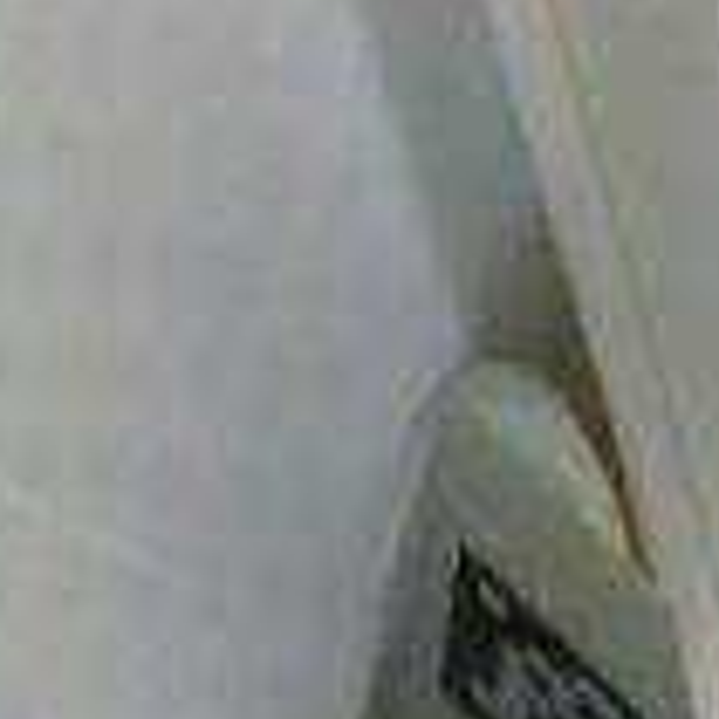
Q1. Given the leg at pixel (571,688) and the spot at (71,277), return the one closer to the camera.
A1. The leg at pixel (571,688)

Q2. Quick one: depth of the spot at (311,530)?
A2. 6.5 inches

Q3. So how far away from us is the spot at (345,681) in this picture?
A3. 6.5 inches

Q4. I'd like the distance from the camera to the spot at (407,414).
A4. 6.4 inches

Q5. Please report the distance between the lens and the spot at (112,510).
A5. 6.6 inches

